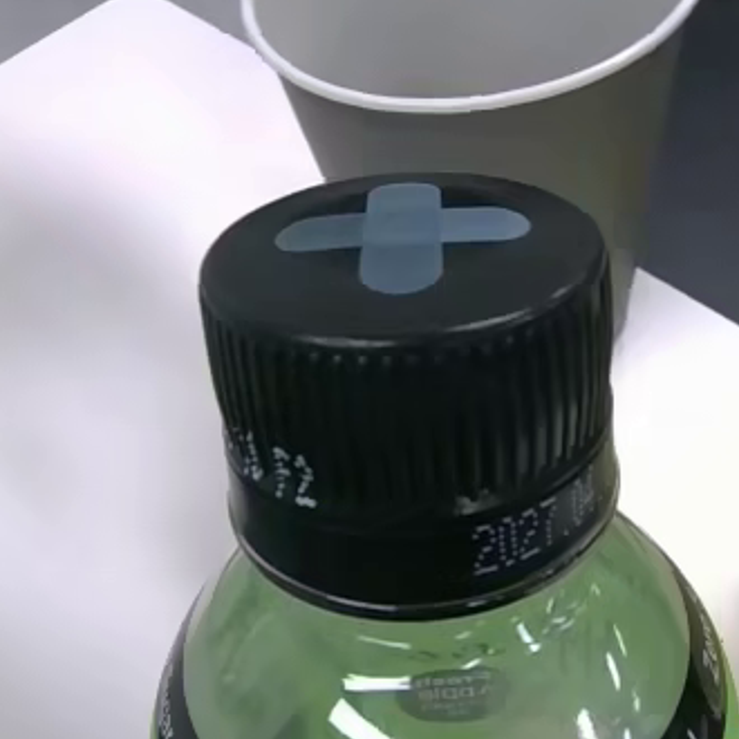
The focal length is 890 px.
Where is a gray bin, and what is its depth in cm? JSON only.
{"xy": [482, 45], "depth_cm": 52.3}
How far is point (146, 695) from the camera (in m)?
0.460
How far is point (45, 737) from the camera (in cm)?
45.1
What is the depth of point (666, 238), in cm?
157.2
